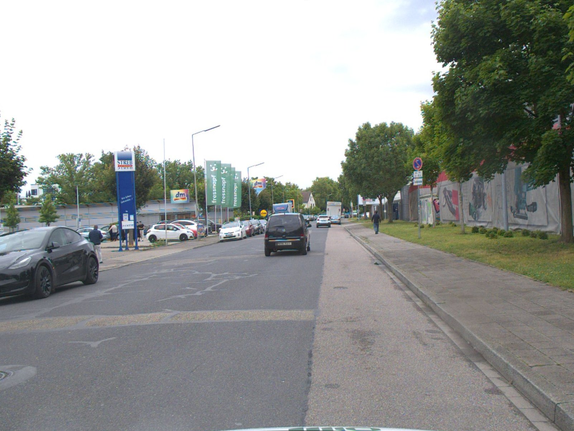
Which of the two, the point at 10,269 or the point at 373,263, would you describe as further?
the point at 373,263

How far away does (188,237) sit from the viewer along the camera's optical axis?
48.9 meters

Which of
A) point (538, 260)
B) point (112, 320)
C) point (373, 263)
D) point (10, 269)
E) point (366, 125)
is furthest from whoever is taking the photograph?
point (366, 125)

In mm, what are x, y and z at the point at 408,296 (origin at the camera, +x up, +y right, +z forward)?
(-1491, 2353, 11129)

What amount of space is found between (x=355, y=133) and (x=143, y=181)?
28719mm

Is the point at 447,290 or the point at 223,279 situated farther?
the point at 223,279

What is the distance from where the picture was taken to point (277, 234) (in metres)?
22.1

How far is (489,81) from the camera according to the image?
1489cm

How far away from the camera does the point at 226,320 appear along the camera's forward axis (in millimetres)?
8644

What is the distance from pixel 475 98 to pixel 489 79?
0.99 m

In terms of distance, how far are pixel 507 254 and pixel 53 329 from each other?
1143cm

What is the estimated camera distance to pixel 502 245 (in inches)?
735

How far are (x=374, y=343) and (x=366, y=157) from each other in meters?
53.9

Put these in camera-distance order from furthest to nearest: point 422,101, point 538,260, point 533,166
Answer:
point 422,101 → point 533,166 → point 538,260

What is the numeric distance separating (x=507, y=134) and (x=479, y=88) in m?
1.45

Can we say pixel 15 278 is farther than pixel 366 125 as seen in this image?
No

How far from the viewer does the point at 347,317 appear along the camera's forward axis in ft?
28.5

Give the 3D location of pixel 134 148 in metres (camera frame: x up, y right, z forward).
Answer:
(4.62, -10.96, 41.99)

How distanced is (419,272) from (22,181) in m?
17.9

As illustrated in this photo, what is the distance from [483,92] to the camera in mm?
15633

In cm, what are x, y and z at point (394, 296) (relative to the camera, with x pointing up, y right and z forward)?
(-149, 208, 1110)

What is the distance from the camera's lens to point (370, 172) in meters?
58.4

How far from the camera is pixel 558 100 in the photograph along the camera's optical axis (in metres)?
14.1
